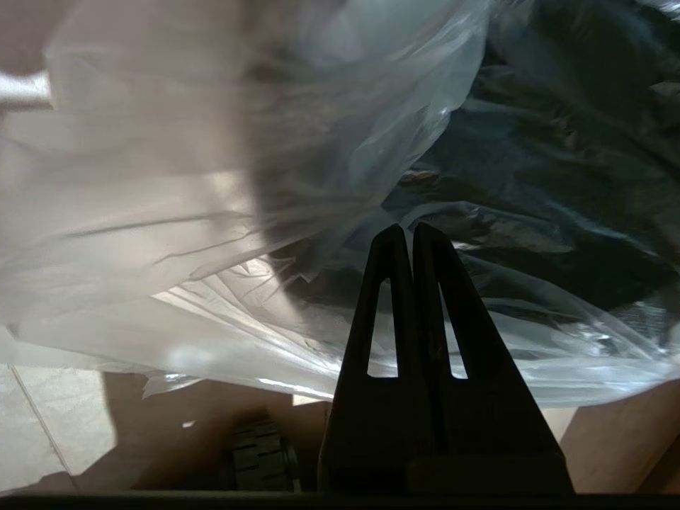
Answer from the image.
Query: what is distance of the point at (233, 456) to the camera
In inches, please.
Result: The depth is 19.5 inches.
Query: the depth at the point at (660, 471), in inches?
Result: Estimated at 38.3 inches.
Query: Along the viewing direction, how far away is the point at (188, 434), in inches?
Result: That's 22.3 inches.
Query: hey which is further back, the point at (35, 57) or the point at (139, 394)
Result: The point at (139, 394) is further.
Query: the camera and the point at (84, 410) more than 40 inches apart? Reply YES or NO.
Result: NO
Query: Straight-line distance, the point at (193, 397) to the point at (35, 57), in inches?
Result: roughly 14.4 inches
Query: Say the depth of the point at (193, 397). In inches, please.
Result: Depth: 21.0 inches.
